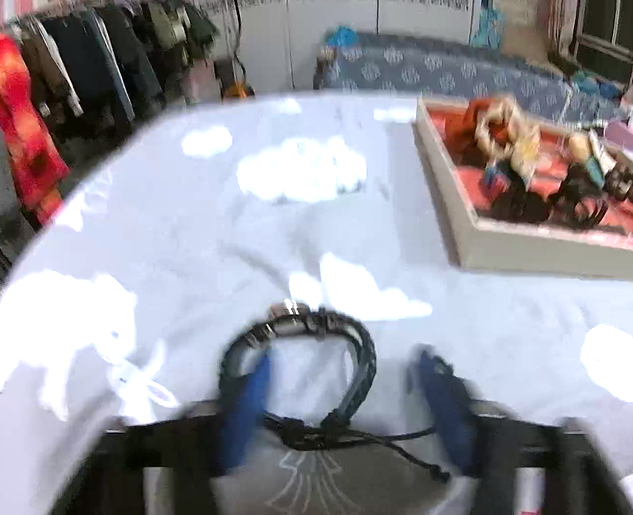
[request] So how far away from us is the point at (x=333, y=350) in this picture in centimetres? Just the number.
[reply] 13.5
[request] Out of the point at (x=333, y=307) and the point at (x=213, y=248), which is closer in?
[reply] point at (x=333, y=307)
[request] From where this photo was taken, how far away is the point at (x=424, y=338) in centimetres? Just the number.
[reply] 13.5
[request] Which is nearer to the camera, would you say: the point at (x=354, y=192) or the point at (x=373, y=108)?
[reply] point at (x=354, y=192)
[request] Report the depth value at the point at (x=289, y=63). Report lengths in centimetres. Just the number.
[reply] 275.8
